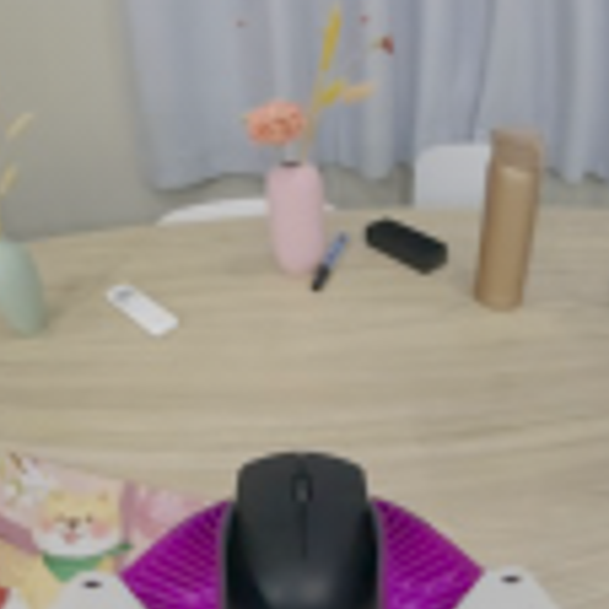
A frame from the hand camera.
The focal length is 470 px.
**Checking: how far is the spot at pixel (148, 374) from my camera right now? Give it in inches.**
19.2 in

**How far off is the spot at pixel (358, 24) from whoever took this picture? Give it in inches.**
37.1 in

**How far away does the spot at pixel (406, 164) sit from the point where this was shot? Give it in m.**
1.184 m

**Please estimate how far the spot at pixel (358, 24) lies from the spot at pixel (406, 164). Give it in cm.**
39.5 cm

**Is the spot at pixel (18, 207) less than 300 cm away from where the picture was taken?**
Yes

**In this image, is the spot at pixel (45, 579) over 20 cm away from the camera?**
Yes

